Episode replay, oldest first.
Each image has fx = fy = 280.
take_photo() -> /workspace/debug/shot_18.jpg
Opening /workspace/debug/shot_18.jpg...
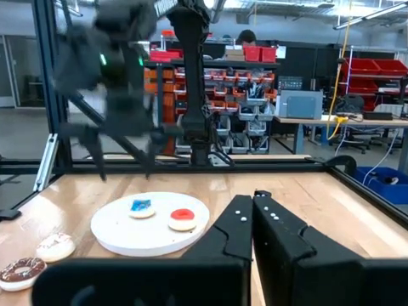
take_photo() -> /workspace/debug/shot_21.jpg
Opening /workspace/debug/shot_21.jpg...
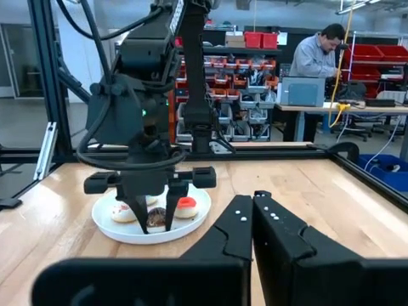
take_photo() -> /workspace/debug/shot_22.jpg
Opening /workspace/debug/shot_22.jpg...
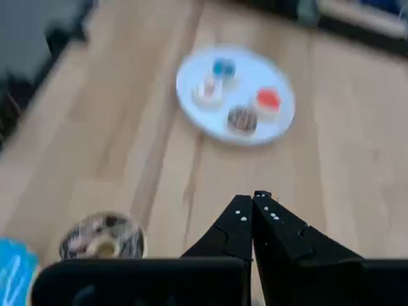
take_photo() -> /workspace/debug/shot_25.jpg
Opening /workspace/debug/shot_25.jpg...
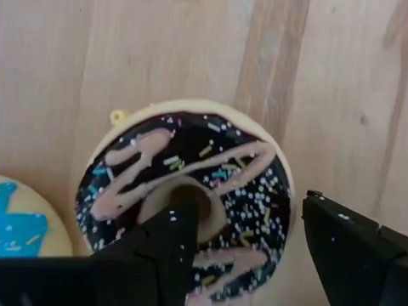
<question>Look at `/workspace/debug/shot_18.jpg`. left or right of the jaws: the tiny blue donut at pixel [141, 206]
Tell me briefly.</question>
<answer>Left.</answer>
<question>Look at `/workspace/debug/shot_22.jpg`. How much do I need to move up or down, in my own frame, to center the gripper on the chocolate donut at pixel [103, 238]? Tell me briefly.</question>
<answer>Move 0.116 meters down.</answer>
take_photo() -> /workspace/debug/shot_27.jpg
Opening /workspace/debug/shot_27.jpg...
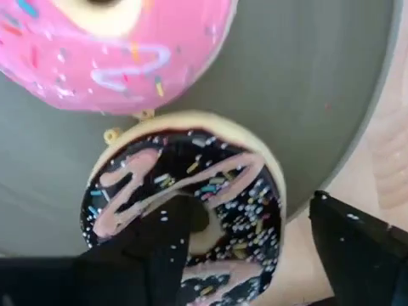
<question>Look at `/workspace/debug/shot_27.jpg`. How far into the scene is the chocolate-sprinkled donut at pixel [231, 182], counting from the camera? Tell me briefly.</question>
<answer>0.098 meters or so.</answer>
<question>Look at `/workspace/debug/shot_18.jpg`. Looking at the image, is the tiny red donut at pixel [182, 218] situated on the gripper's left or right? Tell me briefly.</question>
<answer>Hmm, left.</answer>
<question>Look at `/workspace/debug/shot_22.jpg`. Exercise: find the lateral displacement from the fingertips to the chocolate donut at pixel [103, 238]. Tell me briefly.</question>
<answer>Estimate: 0.130 meters to the left.</answer>
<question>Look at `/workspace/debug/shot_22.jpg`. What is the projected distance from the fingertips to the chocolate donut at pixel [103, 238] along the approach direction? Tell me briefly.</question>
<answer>Estimated 0.127 meters.</answer>
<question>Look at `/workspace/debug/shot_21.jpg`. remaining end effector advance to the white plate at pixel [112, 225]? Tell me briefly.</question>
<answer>Close to 0.253 meters.</answer>
